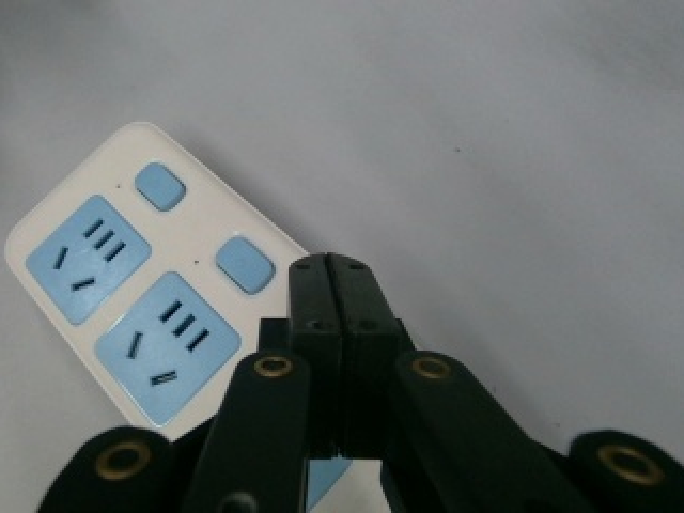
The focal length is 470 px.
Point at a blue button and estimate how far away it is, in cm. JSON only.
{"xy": [244, 263], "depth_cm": 13.9}
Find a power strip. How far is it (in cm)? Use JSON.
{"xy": [150, 259], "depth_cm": 14.7}
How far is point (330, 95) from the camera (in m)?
0.19
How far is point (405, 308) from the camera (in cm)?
15.5
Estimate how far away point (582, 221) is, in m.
0.15
